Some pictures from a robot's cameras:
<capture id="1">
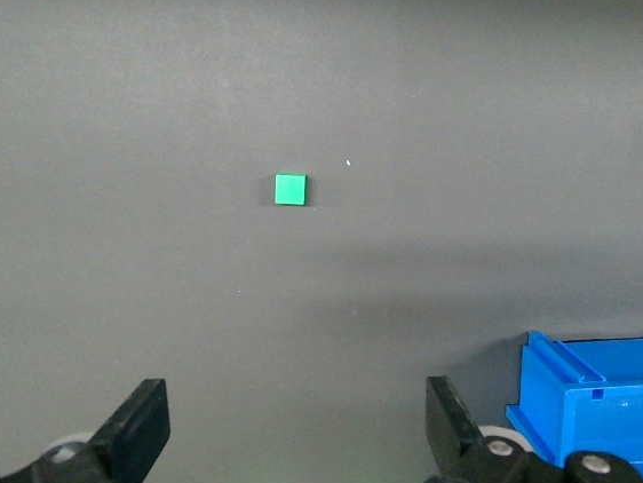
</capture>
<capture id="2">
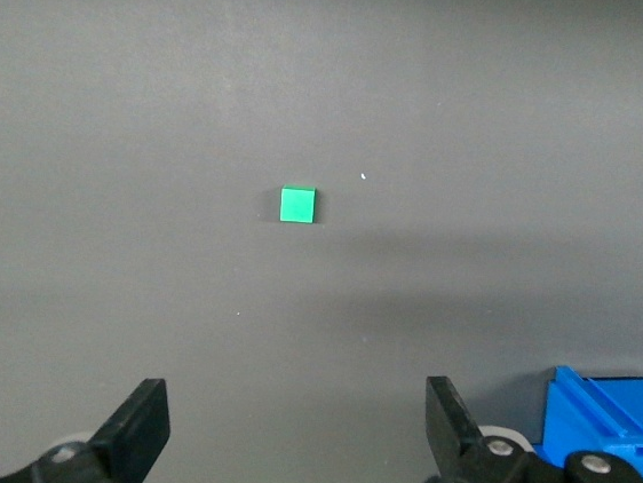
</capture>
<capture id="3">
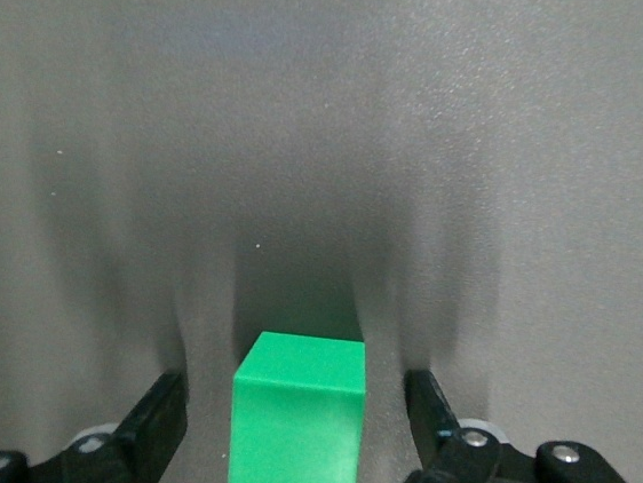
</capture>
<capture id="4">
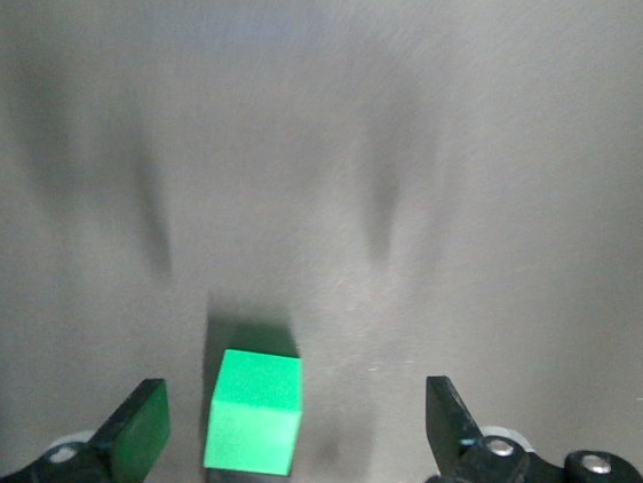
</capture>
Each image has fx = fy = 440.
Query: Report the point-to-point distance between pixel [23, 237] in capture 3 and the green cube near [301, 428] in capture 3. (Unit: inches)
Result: 4.3 in
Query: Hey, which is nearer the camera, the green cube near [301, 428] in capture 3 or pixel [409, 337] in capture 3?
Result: the green cube near [301, 428] in capture 3
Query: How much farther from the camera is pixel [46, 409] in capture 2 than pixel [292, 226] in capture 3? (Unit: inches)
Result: 17.0 in
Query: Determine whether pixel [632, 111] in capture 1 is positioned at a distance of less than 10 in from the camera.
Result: no
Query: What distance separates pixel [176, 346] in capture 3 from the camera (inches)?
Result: 5.7 in
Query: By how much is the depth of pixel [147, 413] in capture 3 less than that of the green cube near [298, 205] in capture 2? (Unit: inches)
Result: 14.3 in
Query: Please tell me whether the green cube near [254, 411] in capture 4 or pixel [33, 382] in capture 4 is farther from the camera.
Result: pixel [33, 382] in capture 4
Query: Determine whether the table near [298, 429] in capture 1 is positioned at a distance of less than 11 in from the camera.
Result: no
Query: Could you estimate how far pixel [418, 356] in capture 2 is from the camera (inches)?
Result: 21.7 in
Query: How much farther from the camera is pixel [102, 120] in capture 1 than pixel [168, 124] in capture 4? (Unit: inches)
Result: 15.1 in
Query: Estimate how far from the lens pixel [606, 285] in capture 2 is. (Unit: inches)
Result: 20.9 in
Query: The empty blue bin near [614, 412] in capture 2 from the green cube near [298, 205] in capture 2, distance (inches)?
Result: 16.2 in
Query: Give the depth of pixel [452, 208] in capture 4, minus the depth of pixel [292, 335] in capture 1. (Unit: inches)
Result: -16.8 in
